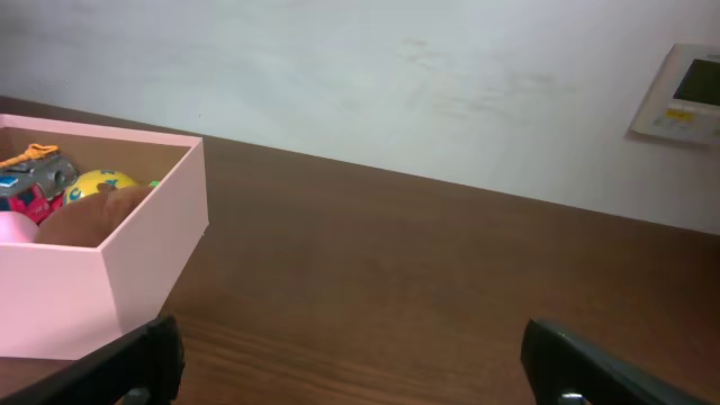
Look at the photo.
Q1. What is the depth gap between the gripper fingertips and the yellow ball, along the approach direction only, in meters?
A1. Around 0.255m forward.

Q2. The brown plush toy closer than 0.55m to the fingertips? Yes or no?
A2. Yes

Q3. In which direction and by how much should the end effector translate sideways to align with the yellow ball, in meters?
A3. Best guess: 0.239m to the left.

